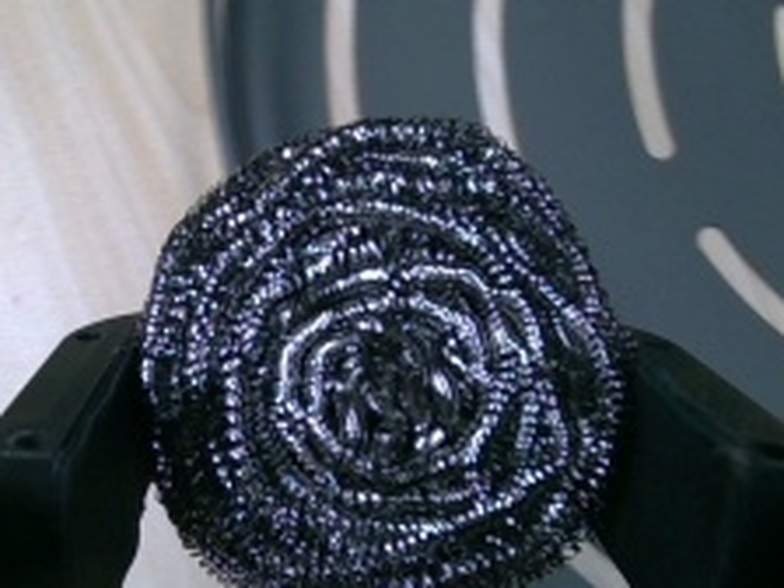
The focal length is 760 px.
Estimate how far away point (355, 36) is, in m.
0.20
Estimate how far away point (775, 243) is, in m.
0.19
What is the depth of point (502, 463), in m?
0.07
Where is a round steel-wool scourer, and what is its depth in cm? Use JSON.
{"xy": [386, 337], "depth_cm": 6.8}
